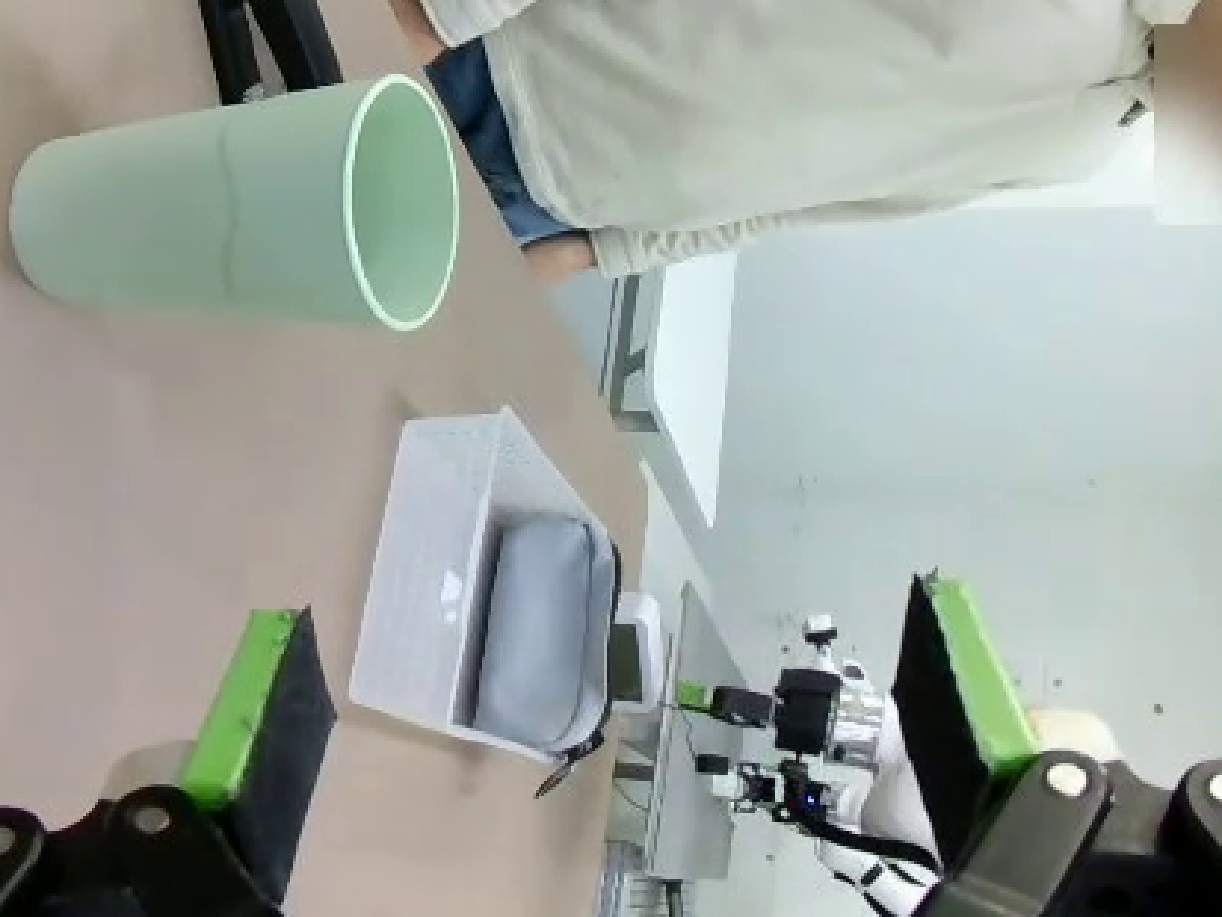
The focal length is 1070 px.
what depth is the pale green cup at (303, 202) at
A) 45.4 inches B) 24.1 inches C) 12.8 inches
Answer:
C)
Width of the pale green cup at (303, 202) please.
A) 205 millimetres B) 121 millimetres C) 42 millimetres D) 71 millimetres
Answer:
D)
